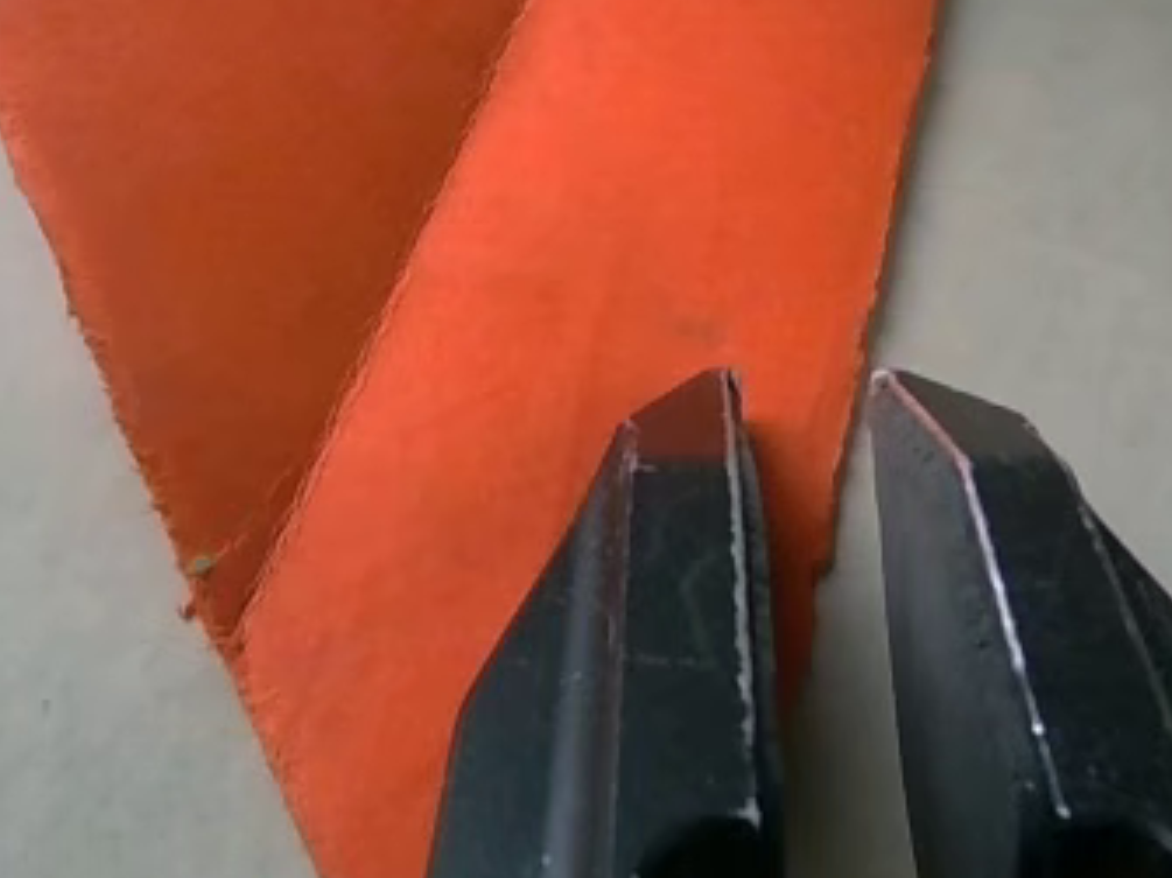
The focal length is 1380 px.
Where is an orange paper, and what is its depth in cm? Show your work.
Location: (446, 64)
Edge pixels: (37, 205), (857, 369)
Size in pixels = √((857 − 37)² + (369 − 205)²) = 836 px
Real size ≈ 6.6 cm
Depth = focal length × real size / size in pixels = 1380 × 6.6 / 836 = 10.9 cm
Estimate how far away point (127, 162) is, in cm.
11.1
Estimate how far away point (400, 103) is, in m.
0.116
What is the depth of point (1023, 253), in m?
0.120
